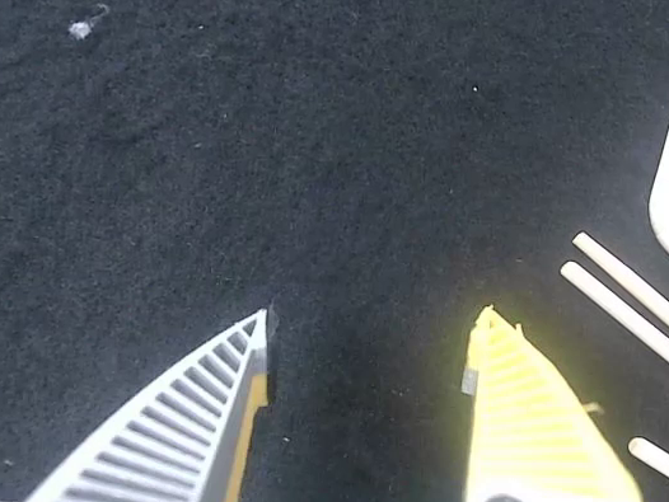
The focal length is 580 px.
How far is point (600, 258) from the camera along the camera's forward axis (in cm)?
19.1

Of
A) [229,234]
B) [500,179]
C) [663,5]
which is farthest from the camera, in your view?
[663,5]

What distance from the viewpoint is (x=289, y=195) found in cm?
18.1

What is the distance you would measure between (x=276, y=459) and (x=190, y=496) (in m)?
0.078

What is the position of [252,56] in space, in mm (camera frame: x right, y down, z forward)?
(-28, -66, 195)

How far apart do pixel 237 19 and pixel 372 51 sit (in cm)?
4.8

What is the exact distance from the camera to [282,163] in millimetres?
184

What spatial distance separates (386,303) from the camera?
176 mm

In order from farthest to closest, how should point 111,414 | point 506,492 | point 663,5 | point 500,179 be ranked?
point 663,5
point 500,179
point 111,414
point 506,492

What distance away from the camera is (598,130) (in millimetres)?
209

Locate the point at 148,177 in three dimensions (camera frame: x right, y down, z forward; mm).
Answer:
(-56, -22, 175)

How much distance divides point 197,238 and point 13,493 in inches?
3.14

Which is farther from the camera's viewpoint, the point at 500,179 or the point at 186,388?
the point at 500,179

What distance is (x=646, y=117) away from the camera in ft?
0.700

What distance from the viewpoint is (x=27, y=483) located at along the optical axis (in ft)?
0.475

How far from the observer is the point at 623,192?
202 millimetres

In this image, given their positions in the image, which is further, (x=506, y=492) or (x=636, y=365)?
(x=636, y=365)

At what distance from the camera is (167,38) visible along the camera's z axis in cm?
19.1

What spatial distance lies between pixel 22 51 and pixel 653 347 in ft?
0.717

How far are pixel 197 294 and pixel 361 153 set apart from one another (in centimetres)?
7.0

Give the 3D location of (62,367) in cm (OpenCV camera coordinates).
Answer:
(-7.2, 3.1, 15.4)

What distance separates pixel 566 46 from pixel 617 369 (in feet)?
0.396

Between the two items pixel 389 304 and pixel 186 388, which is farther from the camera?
pixel 389 304
